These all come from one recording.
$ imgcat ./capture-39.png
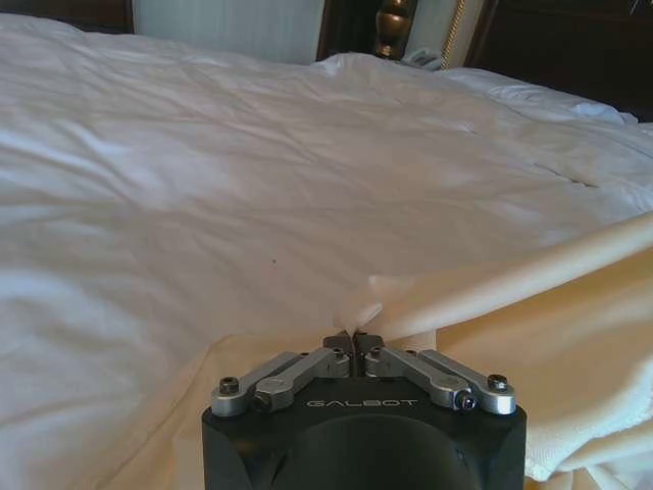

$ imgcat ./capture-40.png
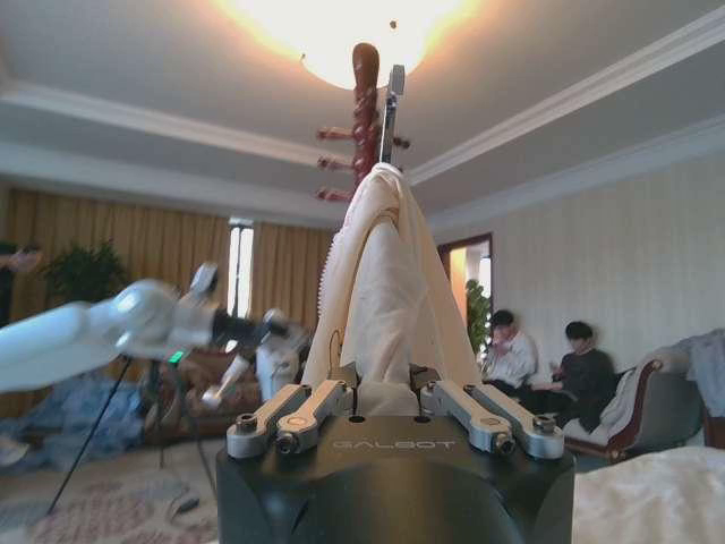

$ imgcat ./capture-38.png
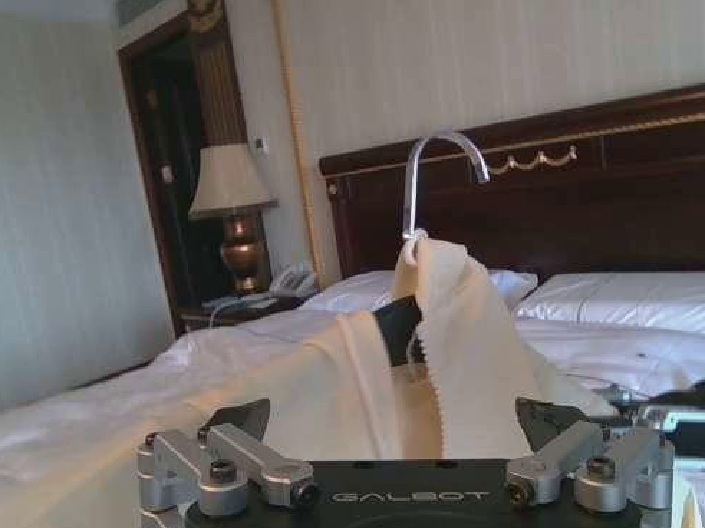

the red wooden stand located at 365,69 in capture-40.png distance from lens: 1.2 m.
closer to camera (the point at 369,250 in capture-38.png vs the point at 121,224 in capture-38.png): The point at 369,250 in capture-38.png.
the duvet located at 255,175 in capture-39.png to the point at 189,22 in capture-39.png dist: 3.1 m.
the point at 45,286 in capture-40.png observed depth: 4.2 m.
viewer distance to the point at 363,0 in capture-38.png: 2.3 m.
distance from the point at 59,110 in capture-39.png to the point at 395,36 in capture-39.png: 2.3 m.
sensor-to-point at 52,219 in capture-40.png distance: 4.3 m.
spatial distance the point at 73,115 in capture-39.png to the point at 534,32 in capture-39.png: 2.1 m.
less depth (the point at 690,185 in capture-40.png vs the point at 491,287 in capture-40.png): The point at 690,185 in capture-40.png.
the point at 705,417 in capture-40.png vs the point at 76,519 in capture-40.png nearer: The point at 76,519 in capture-40.png.
